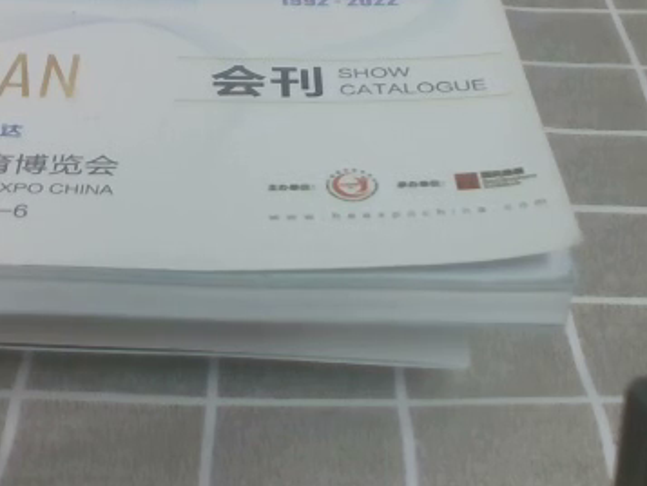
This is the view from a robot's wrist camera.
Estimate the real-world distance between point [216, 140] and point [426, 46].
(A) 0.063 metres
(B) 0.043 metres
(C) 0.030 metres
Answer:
A
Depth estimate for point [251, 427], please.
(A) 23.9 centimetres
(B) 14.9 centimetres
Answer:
A
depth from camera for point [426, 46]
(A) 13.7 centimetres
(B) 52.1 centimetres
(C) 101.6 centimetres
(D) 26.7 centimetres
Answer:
D
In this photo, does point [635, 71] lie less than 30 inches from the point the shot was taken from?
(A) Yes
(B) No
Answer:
A
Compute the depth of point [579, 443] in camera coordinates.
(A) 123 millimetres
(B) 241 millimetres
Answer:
B
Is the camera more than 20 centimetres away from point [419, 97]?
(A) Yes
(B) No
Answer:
A
